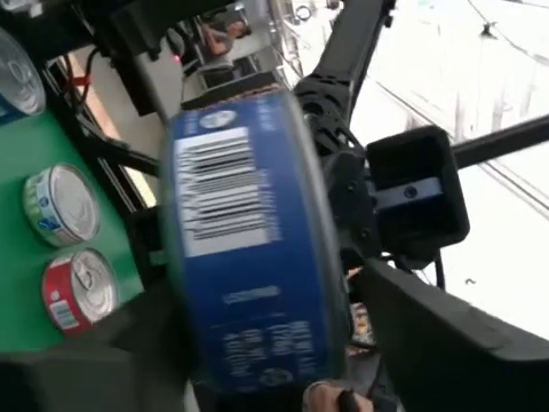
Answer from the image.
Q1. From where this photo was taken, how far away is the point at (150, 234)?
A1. Roughly 0.228 m.

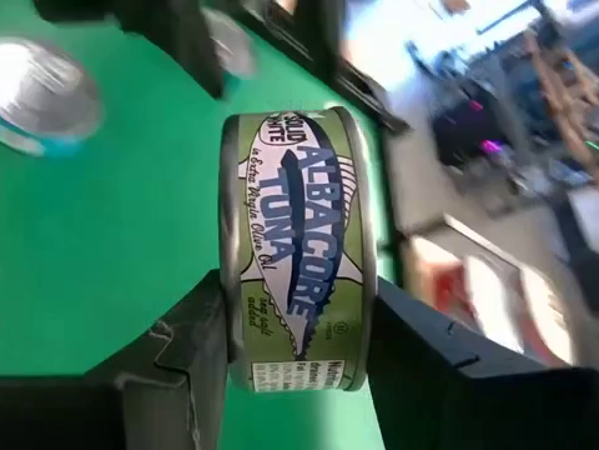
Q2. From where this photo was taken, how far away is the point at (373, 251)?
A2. Roughly 0.091 m.

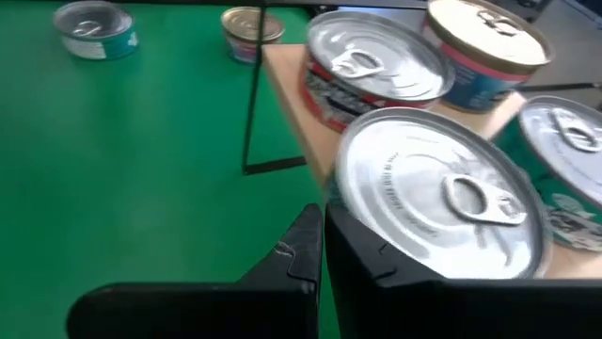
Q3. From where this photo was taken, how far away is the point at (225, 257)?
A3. Roughly 0.265 m.

